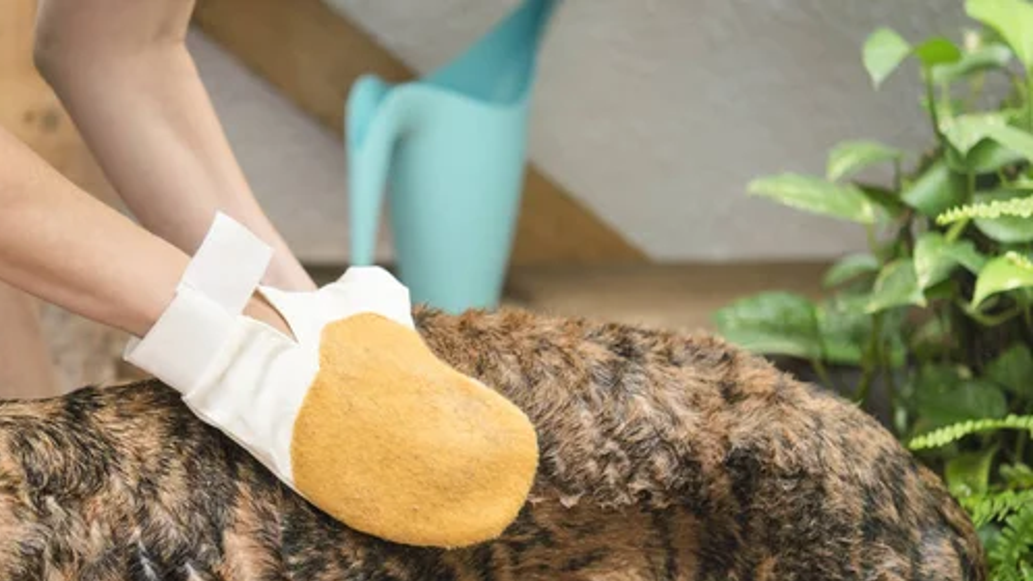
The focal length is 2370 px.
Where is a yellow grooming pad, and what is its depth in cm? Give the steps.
Location: (409, 440)
Edges: (316, 376), (515, 515)
Size in pixels = √((515 - 316)² + (515 - 376)²) = 243 px
True size ≈ 13.5 cm
Depth = focal length · true size / size in pixels = 2370 · 13.5 / 243 = 131.7 cm
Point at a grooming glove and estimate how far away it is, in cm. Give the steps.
Location: (343, 397)
Edges: (177, 293), (517, 509)
Size in pixels = √((517 - 177)² + (509 - 293)²) = 403 px
True size ≈ 22.5 cm
Depth = focal length · true size / size in pixels = 2370 · 22.5 / 403 = 132.3 cm
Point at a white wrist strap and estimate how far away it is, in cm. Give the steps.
Location: (204, 306)
Edges: (158, 376), (249, 231)
Size in pixels = √((249 - 158)² + (376 - 231)²) = 171 px
True size ≈ 9.6 cm
Depth = focal length · true size / size in pixels = 2370 · 9.6 / 171 = 133.1 cm
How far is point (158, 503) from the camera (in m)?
1.315
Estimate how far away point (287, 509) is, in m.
1.343
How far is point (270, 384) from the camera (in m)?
1.316
